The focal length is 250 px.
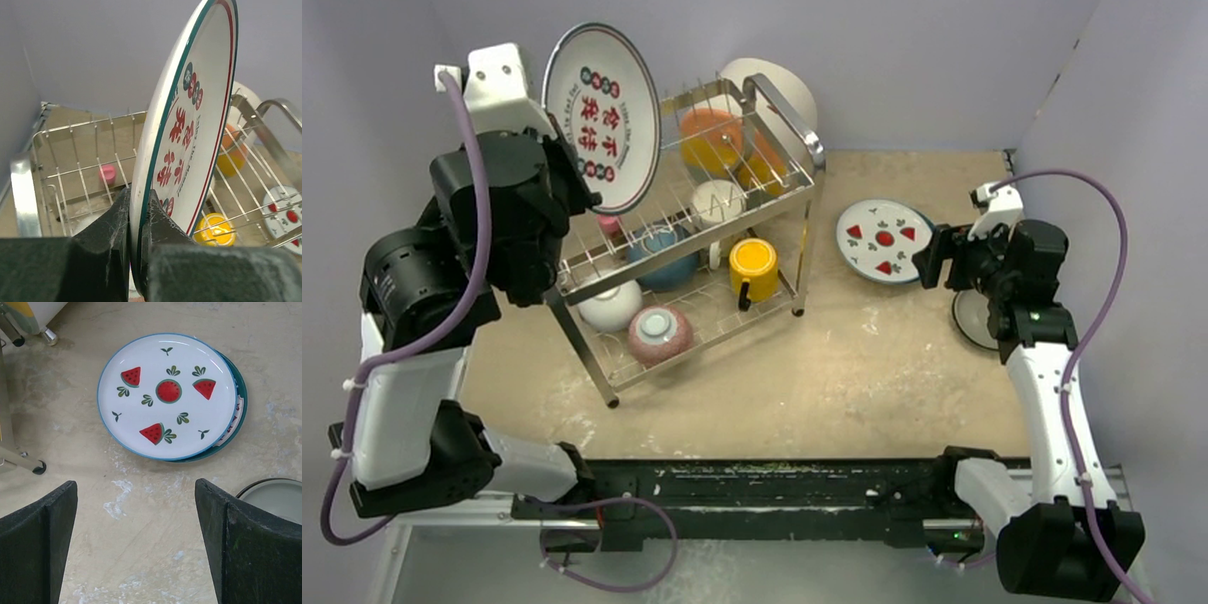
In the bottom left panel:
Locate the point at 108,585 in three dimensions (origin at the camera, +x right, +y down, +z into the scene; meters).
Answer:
(-0.059, 0.185, 0.336)

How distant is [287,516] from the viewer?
0.328 meters

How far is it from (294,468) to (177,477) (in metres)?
0.164

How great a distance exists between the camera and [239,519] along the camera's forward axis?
87 millimetres

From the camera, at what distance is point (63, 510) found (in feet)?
0.390

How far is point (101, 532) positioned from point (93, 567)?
0.050 meters

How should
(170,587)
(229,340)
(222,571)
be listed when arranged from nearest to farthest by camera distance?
(222,571)
(170,587)
(229,340)

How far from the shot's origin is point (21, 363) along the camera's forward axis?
0.449m

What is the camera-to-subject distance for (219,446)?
0.352m

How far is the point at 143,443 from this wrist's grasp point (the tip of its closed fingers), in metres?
0.211

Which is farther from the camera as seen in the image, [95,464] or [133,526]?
[95,464]

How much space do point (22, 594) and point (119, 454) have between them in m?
0.312

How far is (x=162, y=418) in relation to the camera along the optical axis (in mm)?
371

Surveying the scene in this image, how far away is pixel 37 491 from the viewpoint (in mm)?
381

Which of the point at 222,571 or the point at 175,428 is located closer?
the point at 222,571

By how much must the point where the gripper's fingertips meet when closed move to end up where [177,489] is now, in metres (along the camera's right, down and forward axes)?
(0.049, 0.035, 0.215)

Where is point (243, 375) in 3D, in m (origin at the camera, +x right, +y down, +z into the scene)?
(0.147, -0.124, 0.404)

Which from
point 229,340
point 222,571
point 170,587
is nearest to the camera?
point 222,571

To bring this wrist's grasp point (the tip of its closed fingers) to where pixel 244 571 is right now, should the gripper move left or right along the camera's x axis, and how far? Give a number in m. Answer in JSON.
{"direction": "right", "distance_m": 0.041}

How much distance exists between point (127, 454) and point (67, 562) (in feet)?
0.600

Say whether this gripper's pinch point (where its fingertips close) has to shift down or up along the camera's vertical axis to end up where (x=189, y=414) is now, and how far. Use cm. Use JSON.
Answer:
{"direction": "up", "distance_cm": 7.4}

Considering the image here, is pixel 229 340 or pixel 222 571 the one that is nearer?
pixel 222 571

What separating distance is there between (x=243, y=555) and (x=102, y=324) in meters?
0.478

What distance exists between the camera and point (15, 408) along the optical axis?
1.392 ft

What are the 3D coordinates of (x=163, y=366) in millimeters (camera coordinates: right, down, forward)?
(19, -136, 392)

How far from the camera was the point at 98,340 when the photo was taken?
0.448m

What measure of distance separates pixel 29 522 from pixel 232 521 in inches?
2.88
